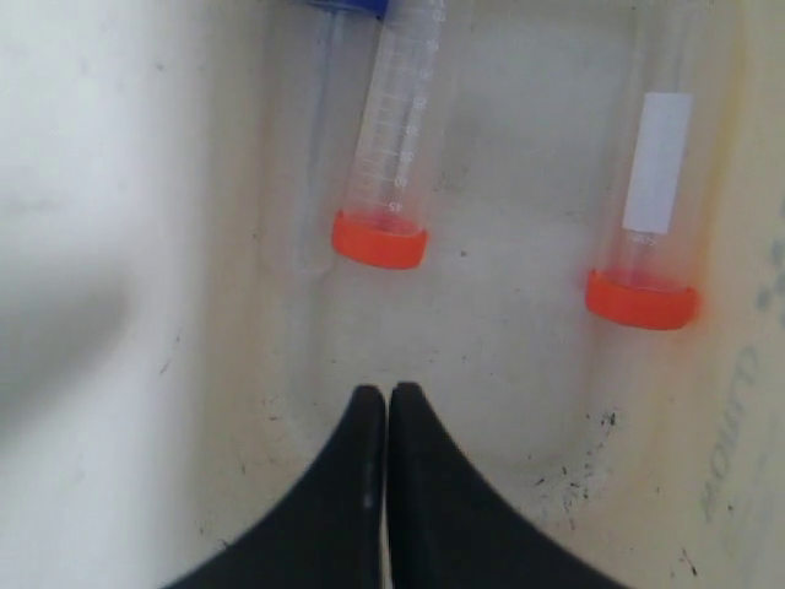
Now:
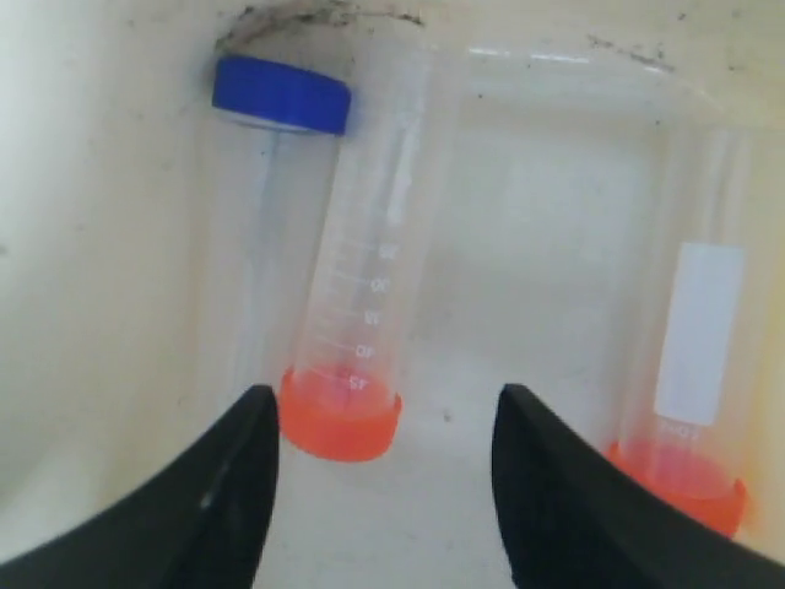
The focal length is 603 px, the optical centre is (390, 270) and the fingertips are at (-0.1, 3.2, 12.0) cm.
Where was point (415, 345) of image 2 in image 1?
[439, 191]
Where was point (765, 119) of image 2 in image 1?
out of view
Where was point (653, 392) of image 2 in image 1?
[622, 212]
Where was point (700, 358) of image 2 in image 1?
[659, 182]
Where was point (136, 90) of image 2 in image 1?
out of view
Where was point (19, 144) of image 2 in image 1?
out of view
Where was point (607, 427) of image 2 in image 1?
[590, 251]
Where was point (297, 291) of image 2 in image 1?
[346, 145]
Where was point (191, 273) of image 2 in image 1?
[265, 127]
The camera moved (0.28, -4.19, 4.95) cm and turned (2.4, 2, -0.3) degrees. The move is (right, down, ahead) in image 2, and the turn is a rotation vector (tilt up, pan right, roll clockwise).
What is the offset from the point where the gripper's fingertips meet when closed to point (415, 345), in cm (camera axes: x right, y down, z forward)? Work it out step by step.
In image 1: (439, 191)
Lens distortion: small
Corrected for the turn = (439, 191) rotated by (-2.4, -2, 0.3) degrees = (418, 217)
Parallax in y = 217 − 345 = -128 px
Pixels from centre = 217 − 270 = -53 px
Depth = (focal length × move down − pixels from centre × move ahead) ÷ parallax = (603 × (-4.19) − (-53) × 4.95) ÷ (-128) = (-2526.57 − (-262.35)) ÷ (-128) = -2264.22 ÷ (-128) = 17.7 cm
Right of the camera = (x − centre x) × depth ÷ focal length = (415 − 390) × 17.7 ÷ 603 = 0.7 cm
Down from the camera = (y − centre y) × depth ÷ focal length = (345 − 270) × 17.7 ÷ 603 = 2.2 cm
Offset = (right, down, depth) − fingertips = (0.7, 2.2, 17.7) − (-0.1, 3.2, 12.0) = (0.8, -1.0, 5.7) cm
Between the fingers? no
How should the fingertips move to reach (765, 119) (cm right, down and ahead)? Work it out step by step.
In image 1: out of view, so can't triangulate
Depth ≈ 14.7 cm
Right of the camera ≈ 9.0 cm
Down from the camera ≈ -3.6 cm
Offset = (right, down, depth) − fingertips = (9.0, -3.6, 14.7) − (-0.1, 3.2, 12.0) = (9.1, -6.8, 2.7) cm
Between the fingers? no
